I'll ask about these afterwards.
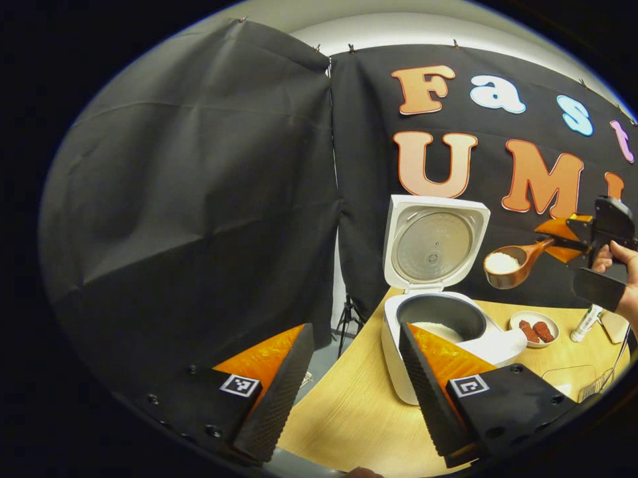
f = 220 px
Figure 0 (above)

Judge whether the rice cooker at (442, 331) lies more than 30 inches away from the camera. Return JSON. {"estimate": false}
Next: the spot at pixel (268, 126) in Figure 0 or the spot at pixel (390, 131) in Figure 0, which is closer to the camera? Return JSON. {"estimate": "spot at pixel (268, 126) in Figure 0"}
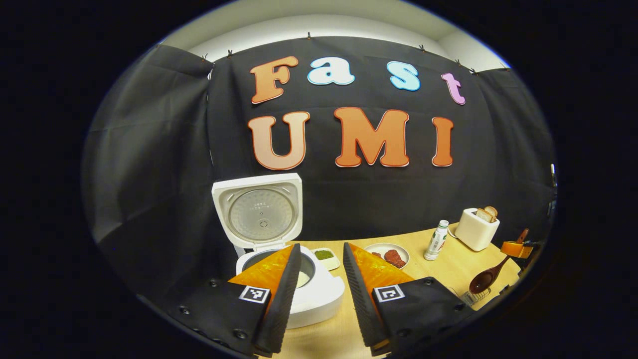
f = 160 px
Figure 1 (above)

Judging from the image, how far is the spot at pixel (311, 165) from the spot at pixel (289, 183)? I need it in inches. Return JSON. {"estimate_in": 13.7}
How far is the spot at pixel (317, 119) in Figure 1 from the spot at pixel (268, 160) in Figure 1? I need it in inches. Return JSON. {"estimate_in": 13.3}
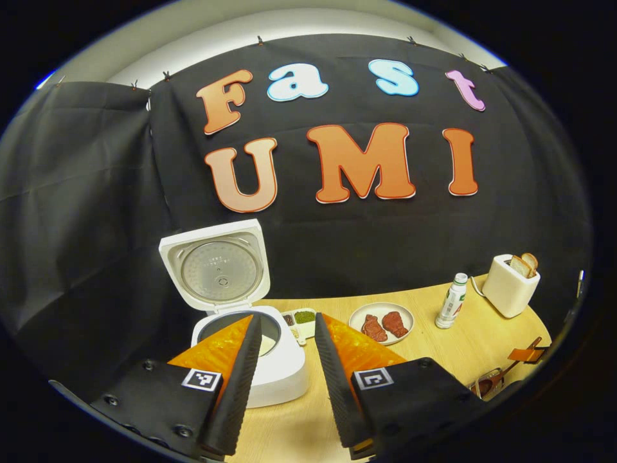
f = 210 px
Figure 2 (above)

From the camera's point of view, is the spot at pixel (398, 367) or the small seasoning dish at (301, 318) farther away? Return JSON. {"estimate": "small seasoning dish at (301, 318)"}
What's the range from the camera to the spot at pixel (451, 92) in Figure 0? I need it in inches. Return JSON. {"estimate_in": 20.8}
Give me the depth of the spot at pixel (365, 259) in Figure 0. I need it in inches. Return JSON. {"estimate_in": 39.8}
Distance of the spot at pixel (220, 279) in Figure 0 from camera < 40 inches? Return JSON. {"estimate": true}
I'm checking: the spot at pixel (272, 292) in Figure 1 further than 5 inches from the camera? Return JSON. {"estimate": false}
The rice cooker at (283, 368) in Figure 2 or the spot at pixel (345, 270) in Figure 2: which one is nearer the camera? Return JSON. {"estimate": "rice cooker at (283, 368) in Figure 2"}
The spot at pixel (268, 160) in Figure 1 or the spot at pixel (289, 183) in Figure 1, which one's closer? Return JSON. {"estimate": "spot at pixel (289, 183) in Figure 1"}
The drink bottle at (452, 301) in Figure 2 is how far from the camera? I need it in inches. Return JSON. {"estimate_in": 16.8}
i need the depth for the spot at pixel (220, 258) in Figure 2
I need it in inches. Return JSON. {"estimate_in": 16.9}
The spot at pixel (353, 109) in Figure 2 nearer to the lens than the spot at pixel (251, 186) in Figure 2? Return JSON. {"estimate": true}
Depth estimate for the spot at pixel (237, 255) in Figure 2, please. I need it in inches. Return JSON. {"estimate_in": 17.5}
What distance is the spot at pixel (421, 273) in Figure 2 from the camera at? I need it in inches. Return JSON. {"estimate_in": 28.0}
